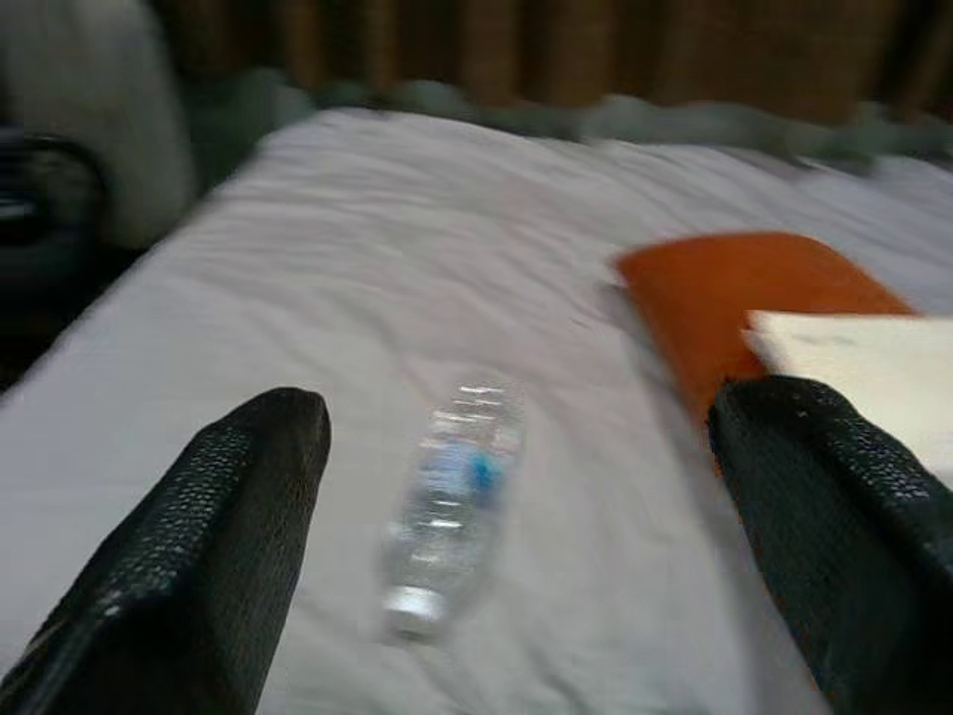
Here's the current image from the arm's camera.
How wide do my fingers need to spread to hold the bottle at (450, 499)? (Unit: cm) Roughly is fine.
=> Approx. 6 cm
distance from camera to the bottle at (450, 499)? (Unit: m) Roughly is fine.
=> Approx. 0.43 m
